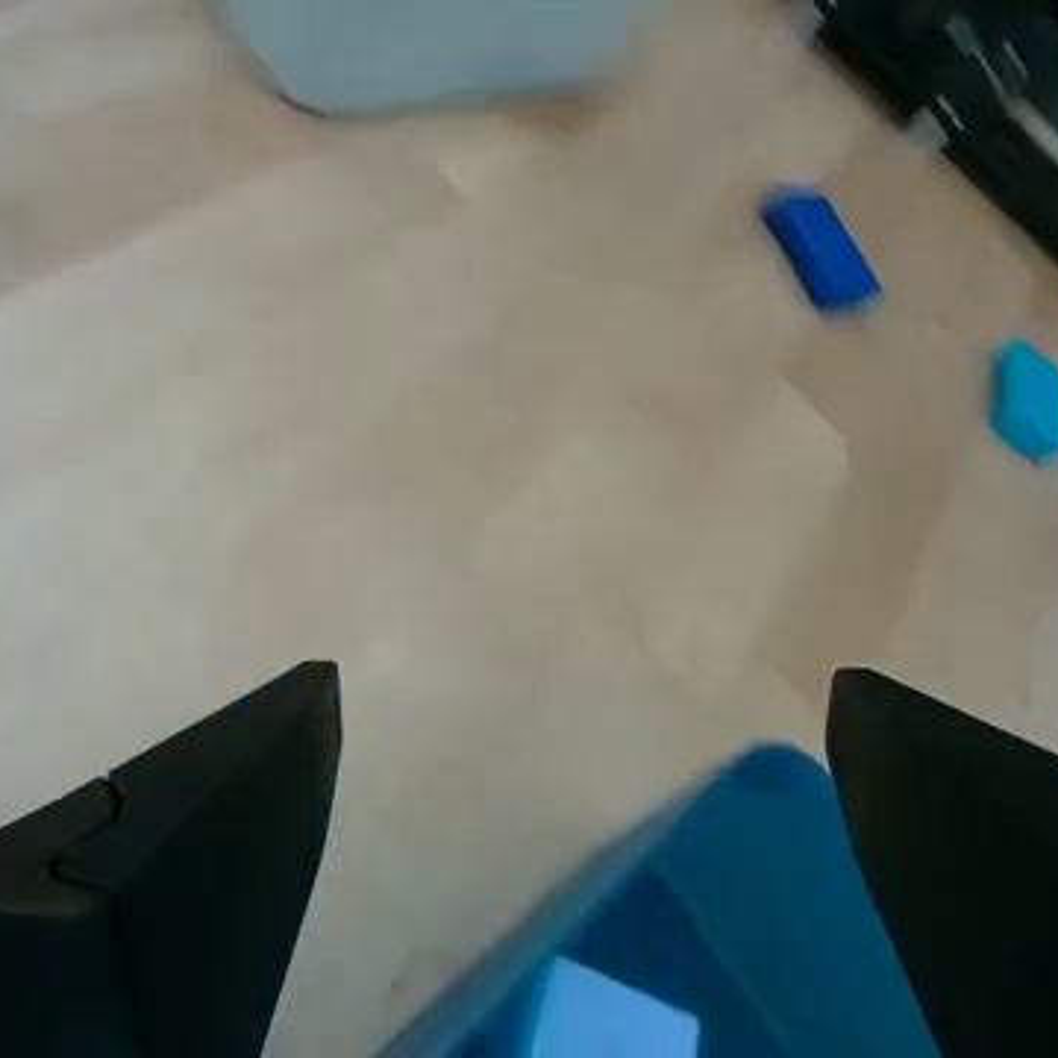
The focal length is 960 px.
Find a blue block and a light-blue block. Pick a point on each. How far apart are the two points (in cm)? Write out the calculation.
Blue block: pixel (809, 230), depth ≈ 44.9 cm
Light-blue block: pixel (1030, 383), depth ≈ 48.7 cm
Difference across the image ≈ 14.3 cm
Depth difference = 48.7 − 44.9 = 3.8 cm
Distance = √(difference across the image² + depth difference²) = √(14.3² + 3.8²) = 14.8 cm
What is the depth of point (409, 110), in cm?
38.2
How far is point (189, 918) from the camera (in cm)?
6.8
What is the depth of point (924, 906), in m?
0.086
